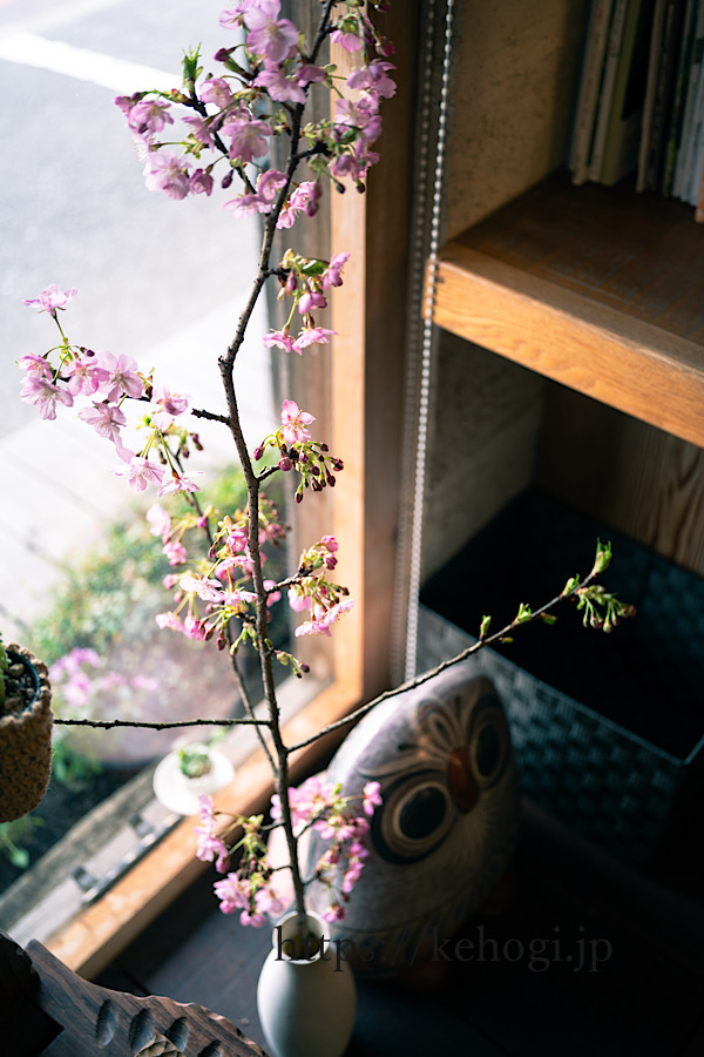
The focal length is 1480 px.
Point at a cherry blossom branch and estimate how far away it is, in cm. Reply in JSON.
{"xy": [498, 638], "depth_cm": 100.6}
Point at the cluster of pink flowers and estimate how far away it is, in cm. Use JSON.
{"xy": [109, 401], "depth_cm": 86.9}
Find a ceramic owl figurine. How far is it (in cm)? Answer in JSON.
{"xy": [425, 819], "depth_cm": 124.2}
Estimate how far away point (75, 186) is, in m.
1.153
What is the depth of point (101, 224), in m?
1.193
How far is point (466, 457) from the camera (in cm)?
142.0
